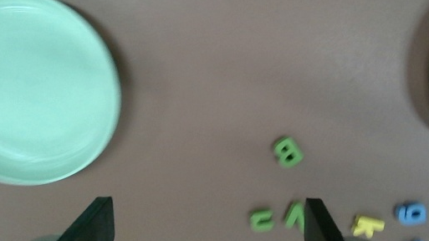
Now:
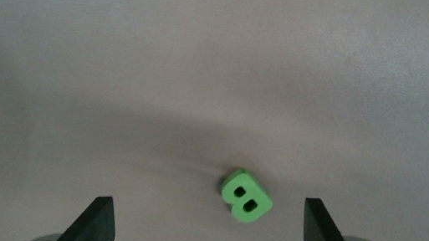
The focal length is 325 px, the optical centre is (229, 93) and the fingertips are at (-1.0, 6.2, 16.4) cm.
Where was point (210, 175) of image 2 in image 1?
[267, 139]
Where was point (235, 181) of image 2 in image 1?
[282, 143]
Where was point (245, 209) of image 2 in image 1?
[287, 159]
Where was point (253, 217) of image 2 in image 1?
[291, 165]
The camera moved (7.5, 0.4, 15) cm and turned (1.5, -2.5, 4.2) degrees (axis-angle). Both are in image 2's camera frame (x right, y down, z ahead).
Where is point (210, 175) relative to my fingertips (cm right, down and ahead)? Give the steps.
In image 1: (267, 139)
Lens distortion: small
Without the rotation = (267, 139) rotated by (-1.5, 2.5, -4.2) degrees = (285, 145)
Parallax in x = 285 - 210 = 75 px
Pixels from centre = 285 - 229 = 56 px
Depth = (focal length * move right - pixels from centre * move ahead) / parallax = (325 * 7.5 - 56 * 15) / 75 = (2437.5 - 840) / 75 = 1597.5 / 75 = 21.3 cm
Right of the camera = (x - centre x) * depth / focal length = (210 - 229) * 21.3 / 325 = -1.2 cm
Down from the camera = (y - centre y) * depth / focal length = (175 - 93) * 21.3 / 325 = 5.4 cm
From the fingertips = (right, down, depth) - fingertips = (-1.2, 5.4, 21.3) - (-1.0, 6.2, 16.4) = (-0.2, -0.8, 4.9) cm
Would closing now pinch that exact spot? no
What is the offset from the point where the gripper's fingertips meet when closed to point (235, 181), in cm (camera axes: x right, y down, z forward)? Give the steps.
In image 1: (282, 143)
Lens distortion: small
Without the rotation = (282, 143) rotated by (-1.5, 2.5, -4.2) degrees = (301, 148)
Parallax in x = 301 - 235 = 66 px
Pixels from centre = 301 - 229 = 72 px
Depth = (focal length * move right - pixels from centre * move ahead) / parallax = (325 * 7.5 - 72 * 15) / 66 = (2437.5 - 1080) / 66 = 1357.5 / 66 = 20.6 cm
Right of the camera = (x - centre x) * depth / focal length = (235 - 229) * 20.6 / 325 = 0.4 cm
Down from the camera = (y - centre y) * depth / focal length = (181 - 93) * 20.6 / 325 = 5.6 cm
From the fingertips = (right, down, depth) - fingertips = (0.4, 5.6, 20.6) - (-1.0, 6.2, 16.4) = (1.4, -0.6, 4.2) cm
Would closing now pinch that exact spot? no
